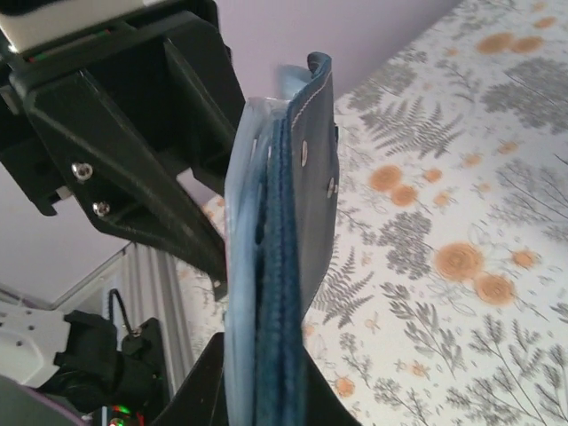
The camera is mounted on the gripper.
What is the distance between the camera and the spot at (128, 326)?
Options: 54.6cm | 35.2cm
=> 54.6cm
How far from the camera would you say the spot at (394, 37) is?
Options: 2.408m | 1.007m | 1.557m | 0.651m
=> 0.651m
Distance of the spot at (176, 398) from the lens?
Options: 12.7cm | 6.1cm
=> 6.1cm
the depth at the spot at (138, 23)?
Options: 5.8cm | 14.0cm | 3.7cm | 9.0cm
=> 14.0cm
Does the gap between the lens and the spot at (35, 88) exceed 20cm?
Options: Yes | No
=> No
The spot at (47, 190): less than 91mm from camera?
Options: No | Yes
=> No
